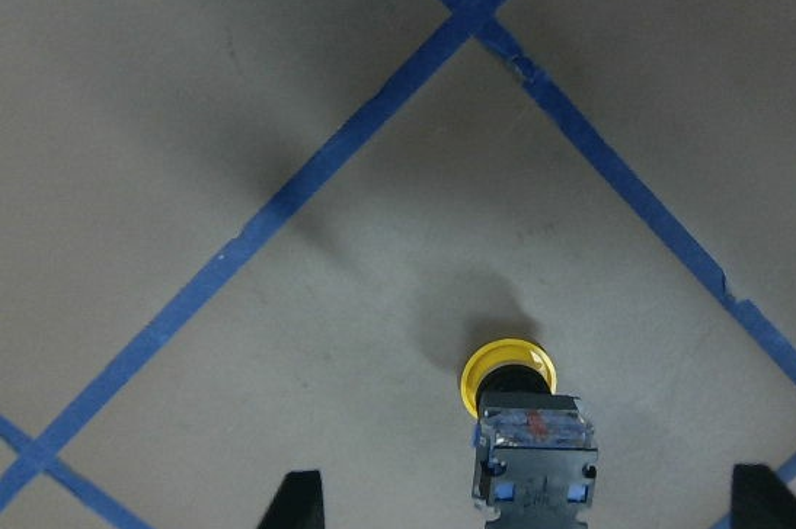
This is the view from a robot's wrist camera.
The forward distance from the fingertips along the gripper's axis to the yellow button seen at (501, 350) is 9.4 cm.
